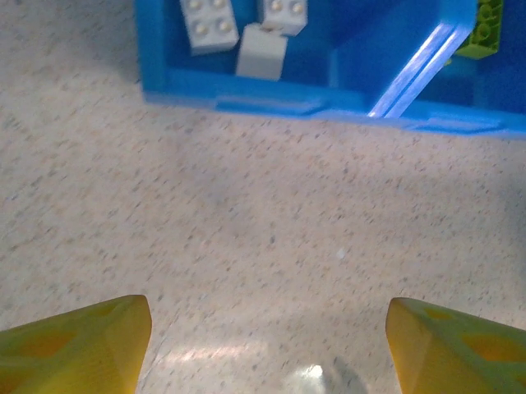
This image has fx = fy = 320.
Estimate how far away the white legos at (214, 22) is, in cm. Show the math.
Real size ~ 3.3 cm
Endpoints: (187, 29), (234, 18)
Size in pixels = sqrt((234 - 187)**2 + (29 - 18)**2) = 48 px
Depth = focal length * real size / size in pixels = 320 * 3.3 / 48 = 22.0 cm
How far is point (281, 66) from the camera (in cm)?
23.0
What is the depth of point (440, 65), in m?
0.176
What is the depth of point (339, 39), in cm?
23.6
